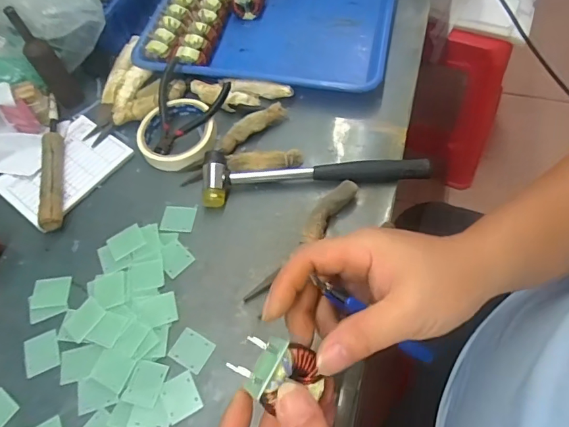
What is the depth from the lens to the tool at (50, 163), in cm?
51.3
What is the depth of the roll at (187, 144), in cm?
53.0
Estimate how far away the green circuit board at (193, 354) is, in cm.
40.8
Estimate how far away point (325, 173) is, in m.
0.48
